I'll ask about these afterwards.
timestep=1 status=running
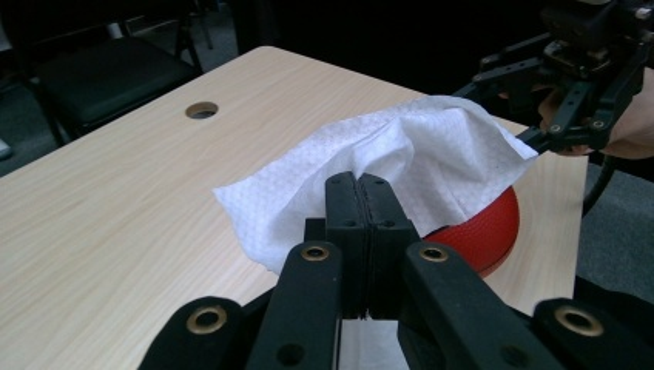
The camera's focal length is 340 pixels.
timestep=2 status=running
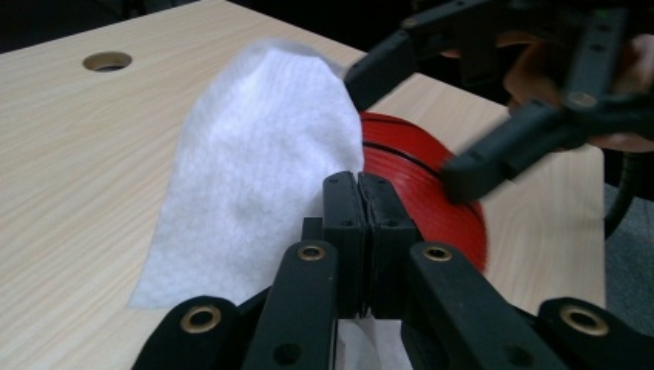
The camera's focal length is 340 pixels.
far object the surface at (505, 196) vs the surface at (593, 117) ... the surface at (505, 196)
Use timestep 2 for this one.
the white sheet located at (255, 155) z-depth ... 12.2 cm
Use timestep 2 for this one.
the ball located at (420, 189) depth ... 12.5 cm
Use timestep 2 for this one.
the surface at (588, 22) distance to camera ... 12.9 cm
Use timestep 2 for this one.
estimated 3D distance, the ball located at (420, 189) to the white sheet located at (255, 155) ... 6.2 cm
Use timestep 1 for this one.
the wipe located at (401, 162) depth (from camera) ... 12.6 cm
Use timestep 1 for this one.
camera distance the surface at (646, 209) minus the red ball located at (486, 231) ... 107.1 cm
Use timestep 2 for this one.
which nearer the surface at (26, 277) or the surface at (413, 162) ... the surface at (413, 162)
